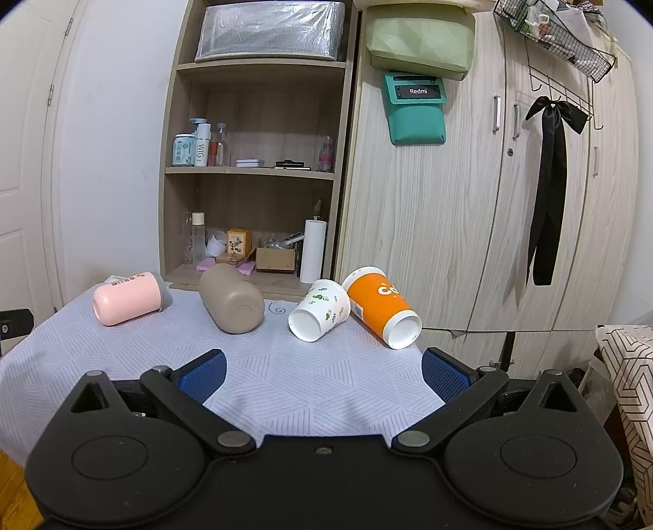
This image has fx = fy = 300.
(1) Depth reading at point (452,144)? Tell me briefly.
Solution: Close to 0.629 m.
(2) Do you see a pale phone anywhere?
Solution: no
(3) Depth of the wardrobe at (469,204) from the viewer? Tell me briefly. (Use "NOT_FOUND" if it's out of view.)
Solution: Maybe 0.677 m.
